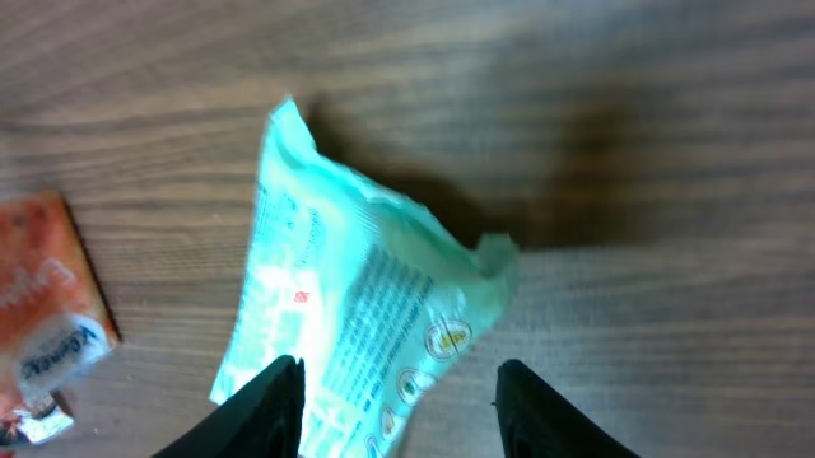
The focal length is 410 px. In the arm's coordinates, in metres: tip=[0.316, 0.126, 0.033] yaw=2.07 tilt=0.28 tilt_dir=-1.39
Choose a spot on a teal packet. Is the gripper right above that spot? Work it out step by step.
Teal packet: at (347, 241)
Going straight down, the gripper lands at: (439, 292)
Error right in the image ~ -0.023 m
Error up in the image ~ 0.023 m
Image right, in the arm's axes = (cos(yaw), sin(yaw)) = (cos(2.07), sin(2.07)) = (-0.479, 0.878)
Image up, in the arm's axes = (-sin(yaw), cos(yaw)) = (-0.878, -0.479)
Move = error right * image right + error up * image up = -0.023 * (-0.479, 0.878) + 0.023 * (-0.878, -0.479) = (-0.009, -0.031) m
Goal = tip + move = (0.316, 0.126) + (-0.009, -0.031) = (0.307, 0.095) m
Distance to move = sqrt((-0.009)**2 + (-0.031)**2) = 0.032 m
Lined up (within 0.02 m)? 0.032 >= 0.02, so no
